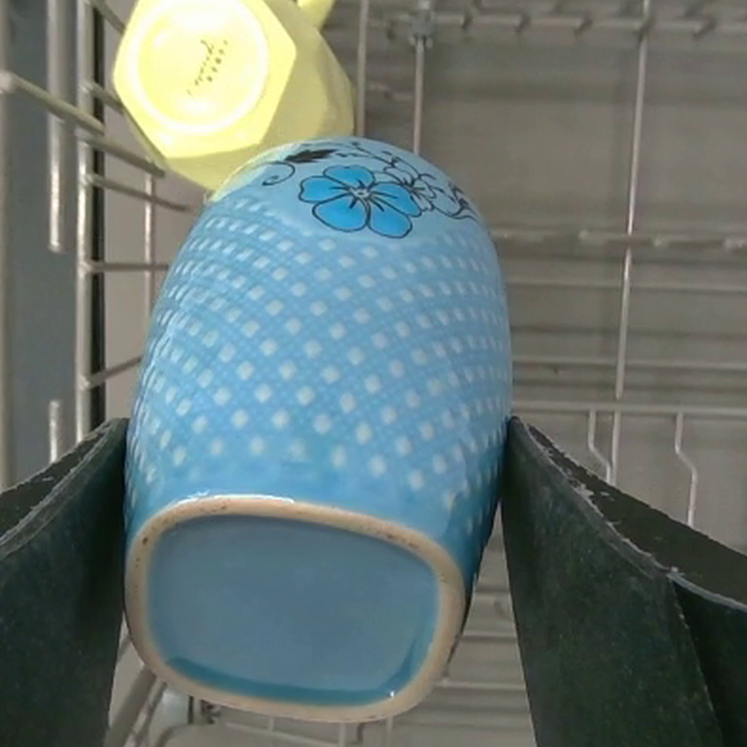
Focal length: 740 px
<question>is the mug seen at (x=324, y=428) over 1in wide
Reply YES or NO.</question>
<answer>YES.</answer>
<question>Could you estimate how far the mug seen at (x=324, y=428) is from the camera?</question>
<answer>4.1in.</answer>
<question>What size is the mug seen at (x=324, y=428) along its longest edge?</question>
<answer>4.5in.</answer>
